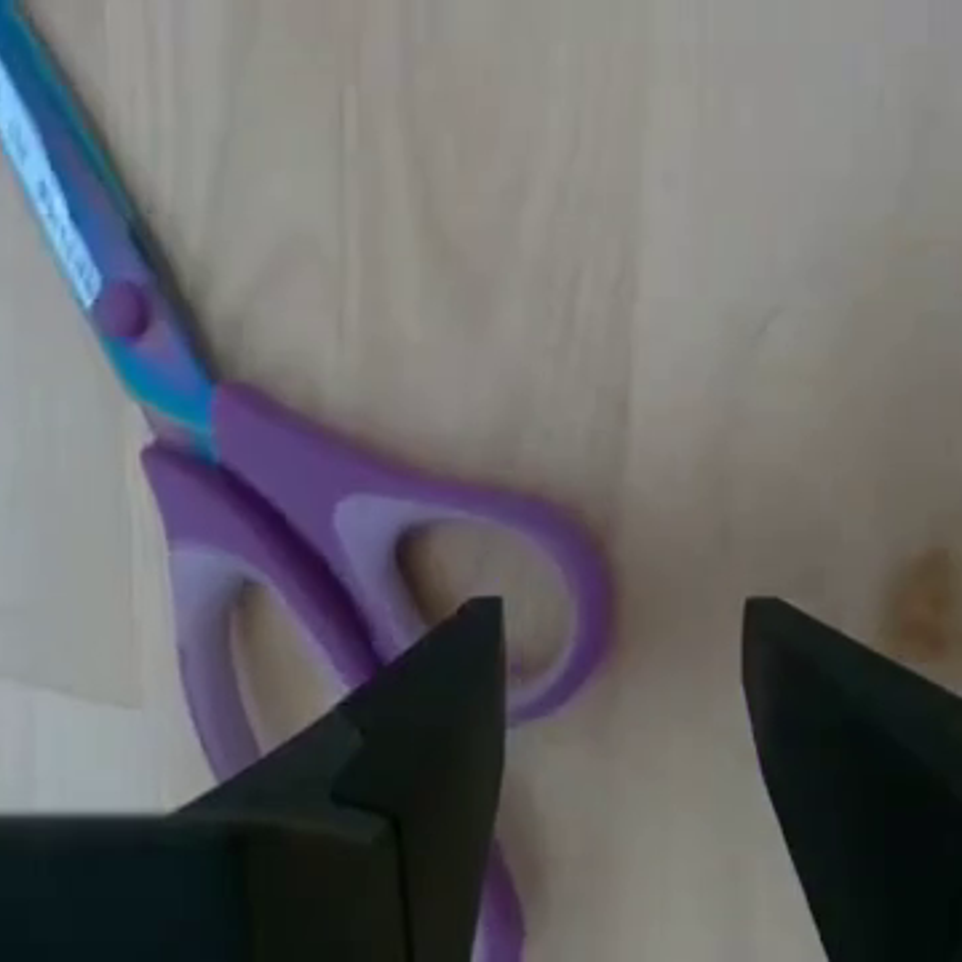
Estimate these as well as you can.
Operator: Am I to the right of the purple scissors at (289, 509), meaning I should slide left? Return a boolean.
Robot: True
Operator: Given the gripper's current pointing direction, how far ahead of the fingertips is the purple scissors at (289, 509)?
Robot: 1.1 inches
